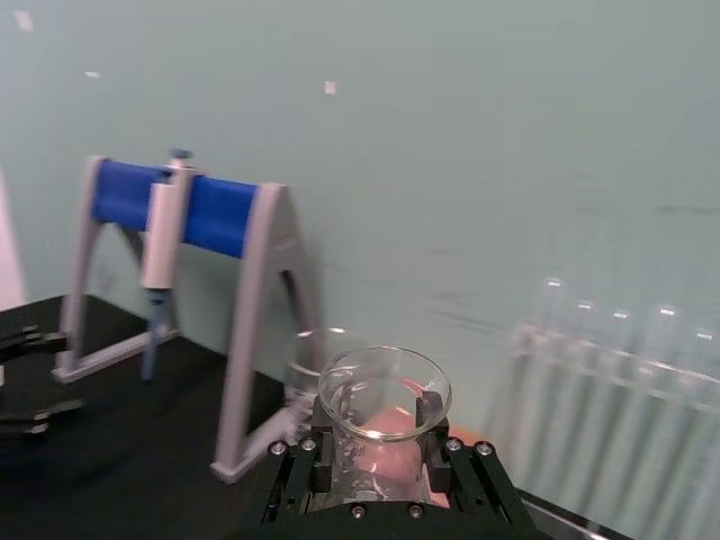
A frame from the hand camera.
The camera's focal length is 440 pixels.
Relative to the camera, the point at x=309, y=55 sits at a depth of 44 centimeters.
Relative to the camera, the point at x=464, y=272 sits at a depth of 41 centimeters.
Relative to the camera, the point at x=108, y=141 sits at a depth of 66 centimeters.
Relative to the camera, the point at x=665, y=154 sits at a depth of 30 centimeters.
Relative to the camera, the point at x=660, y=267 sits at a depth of 32 centimeters.
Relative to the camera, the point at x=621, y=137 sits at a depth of 32 centimeters.
